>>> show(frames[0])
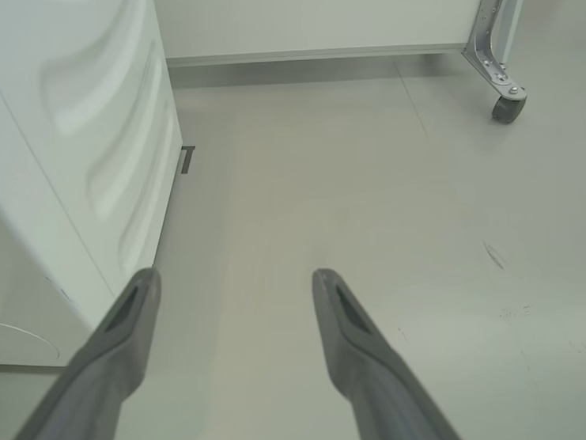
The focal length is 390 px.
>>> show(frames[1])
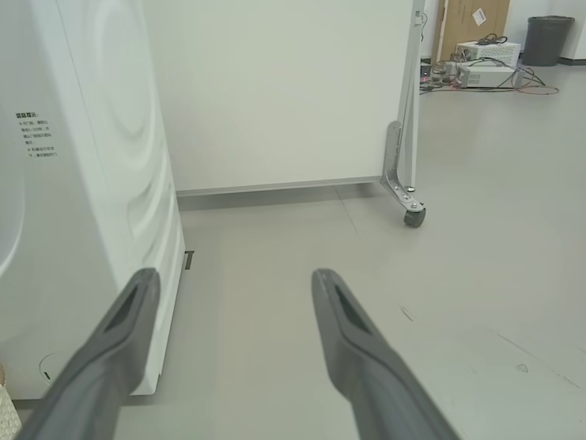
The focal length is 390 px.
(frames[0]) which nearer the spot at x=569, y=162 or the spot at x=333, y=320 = spot at x=333, y=320
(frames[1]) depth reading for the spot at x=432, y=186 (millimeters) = 1351
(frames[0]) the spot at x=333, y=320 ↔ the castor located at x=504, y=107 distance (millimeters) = 820
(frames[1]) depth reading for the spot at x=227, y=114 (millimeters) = 1027
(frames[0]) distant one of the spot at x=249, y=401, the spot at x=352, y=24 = spot at x=352, y=24
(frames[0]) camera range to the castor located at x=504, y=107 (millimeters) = 803
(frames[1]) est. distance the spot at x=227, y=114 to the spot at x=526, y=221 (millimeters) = 835
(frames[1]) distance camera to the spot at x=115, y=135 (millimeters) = 507
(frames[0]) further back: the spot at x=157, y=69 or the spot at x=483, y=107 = spot at x=483, y=107
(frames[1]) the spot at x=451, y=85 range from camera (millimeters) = 2668
